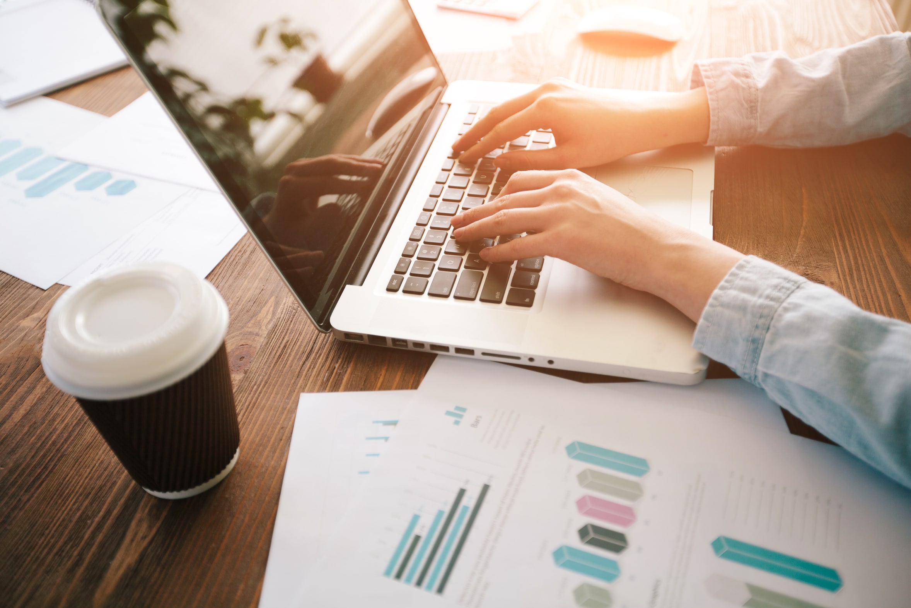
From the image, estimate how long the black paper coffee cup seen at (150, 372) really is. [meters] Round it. 0.12m
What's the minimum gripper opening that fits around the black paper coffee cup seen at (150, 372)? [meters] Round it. 0.08m
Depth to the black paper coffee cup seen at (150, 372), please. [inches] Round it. 12in
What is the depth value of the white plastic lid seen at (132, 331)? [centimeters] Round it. 32cm
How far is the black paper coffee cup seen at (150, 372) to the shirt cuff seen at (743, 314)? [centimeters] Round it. 33cm
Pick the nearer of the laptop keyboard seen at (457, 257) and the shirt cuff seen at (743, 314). the shirt cuff
